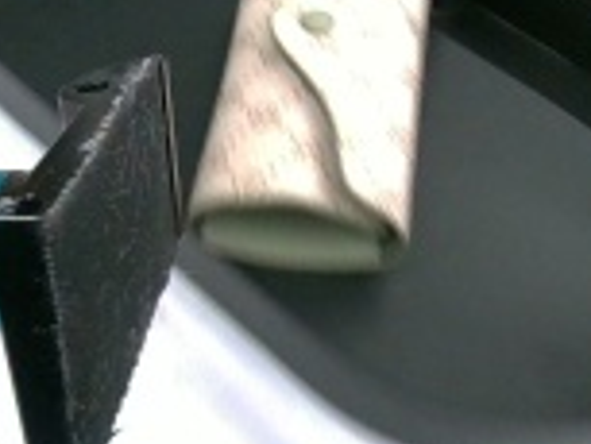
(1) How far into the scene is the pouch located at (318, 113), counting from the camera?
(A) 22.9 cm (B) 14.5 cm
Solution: A
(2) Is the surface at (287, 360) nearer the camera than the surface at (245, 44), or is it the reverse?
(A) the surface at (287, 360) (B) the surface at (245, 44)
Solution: A
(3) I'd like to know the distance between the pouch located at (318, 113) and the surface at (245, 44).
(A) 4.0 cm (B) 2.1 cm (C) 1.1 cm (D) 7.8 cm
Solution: A
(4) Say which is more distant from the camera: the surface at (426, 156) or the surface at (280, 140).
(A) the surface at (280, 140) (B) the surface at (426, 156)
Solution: B
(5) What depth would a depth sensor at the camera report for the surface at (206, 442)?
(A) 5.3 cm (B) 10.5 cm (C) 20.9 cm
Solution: C
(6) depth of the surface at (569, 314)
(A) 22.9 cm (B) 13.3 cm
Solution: A
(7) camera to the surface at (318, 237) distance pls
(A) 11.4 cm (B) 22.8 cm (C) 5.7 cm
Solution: B
